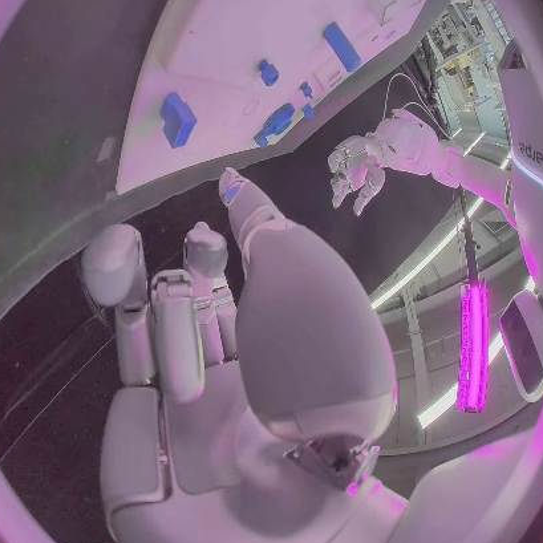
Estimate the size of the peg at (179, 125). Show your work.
Real size ≈ 3.1 cm
Edge pixels: (175, 94), (183, 146)
Apparent size = √((183 − 175)² + (146 − 94)²) = 53 px
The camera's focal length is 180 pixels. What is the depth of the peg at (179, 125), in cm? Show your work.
Distance = focal length × real size / apparent size = 180 × 3.1 / 53 = 10.5 cm
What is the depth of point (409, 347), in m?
1.883
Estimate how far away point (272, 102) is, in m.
0.219
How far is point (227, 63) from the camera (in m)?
0.090
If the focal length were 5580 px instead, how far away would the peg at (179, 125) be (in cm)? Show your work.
Distance = focal length × real size / apparent size = 5580 × 3.1 / 53 = 326.4 cm
